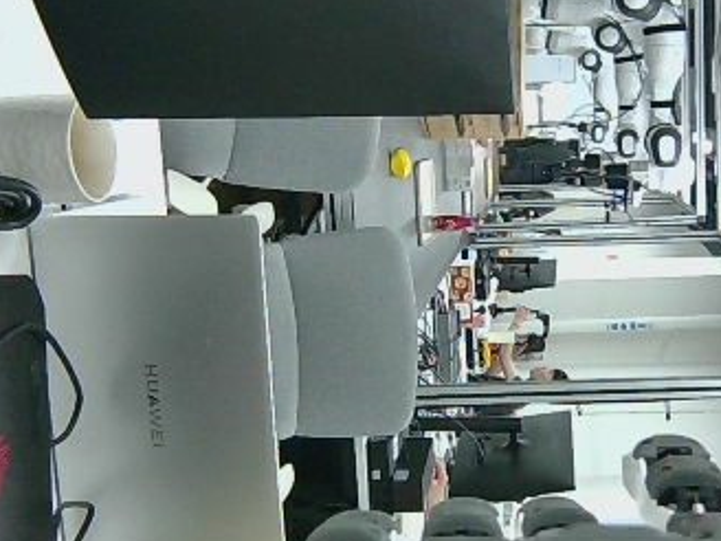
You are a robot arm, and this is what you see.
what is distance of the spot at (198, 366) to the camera 0.833 m
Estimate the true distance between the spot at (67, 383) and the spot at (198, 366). 0.109 m
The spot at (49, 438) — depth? 0.822 m
